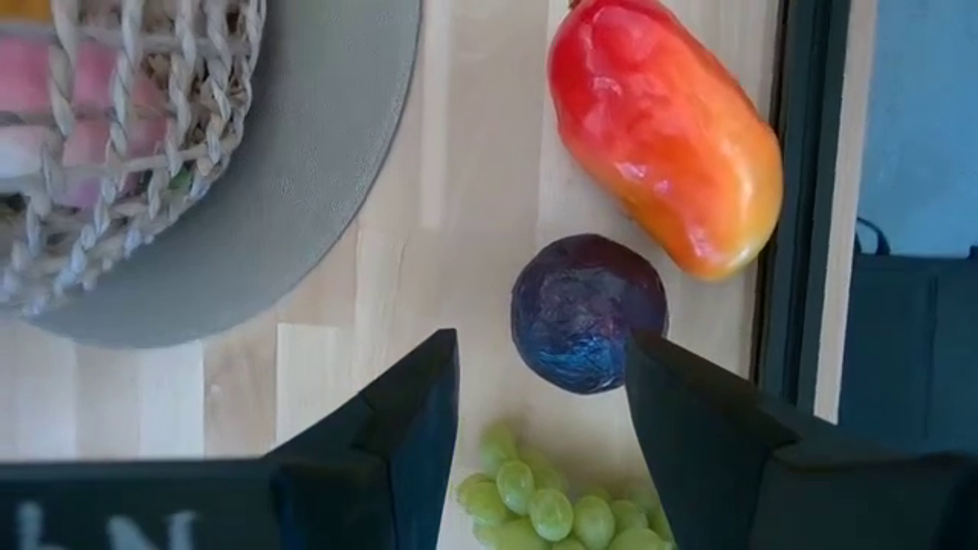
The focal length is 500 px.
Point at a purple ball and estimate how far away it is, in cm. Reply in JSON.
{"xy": [589, 310], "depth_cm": 18.5}
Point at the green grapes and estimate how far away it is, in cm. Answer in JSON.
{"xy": [534, 504], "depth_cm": 20.5}
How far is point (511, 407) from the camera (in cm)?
24.4
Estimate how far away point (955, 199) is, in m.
0.884
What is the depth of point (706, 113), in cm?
16.9
